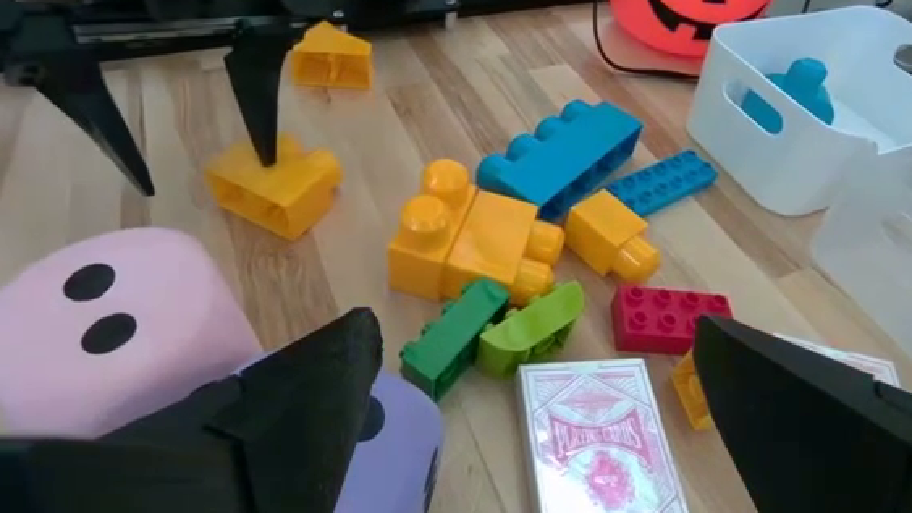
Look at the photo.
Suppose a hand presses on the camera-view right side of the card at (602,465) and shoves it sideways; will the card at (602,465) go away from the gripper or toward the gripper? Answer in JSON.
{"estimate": "toward the gripper"}
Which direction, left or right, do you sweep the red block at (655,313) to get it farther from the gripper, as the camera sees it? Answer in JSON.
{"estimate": "right"}
